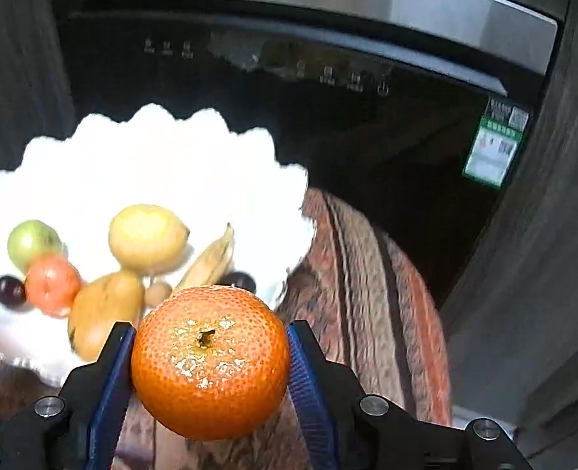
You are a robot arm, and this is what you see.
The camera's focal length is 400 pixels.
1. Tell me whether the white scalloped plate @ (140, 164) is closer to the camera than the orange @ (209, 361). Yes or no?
No.
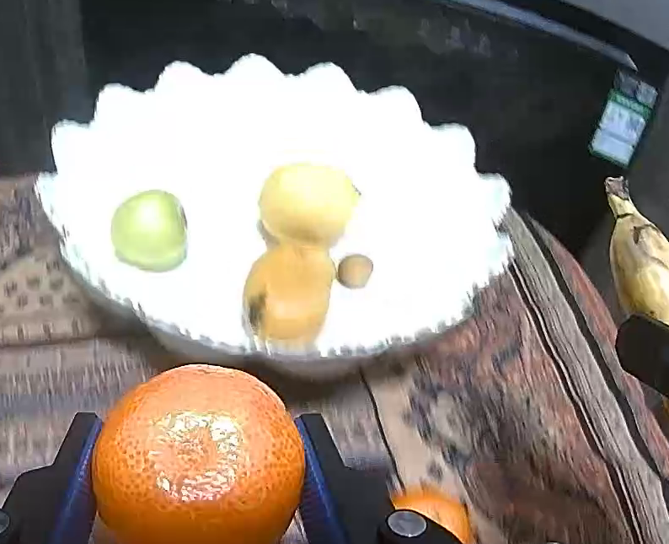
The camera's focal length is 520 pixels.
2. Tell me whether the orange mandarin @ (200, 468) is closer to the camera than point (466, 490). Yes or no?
Yes.
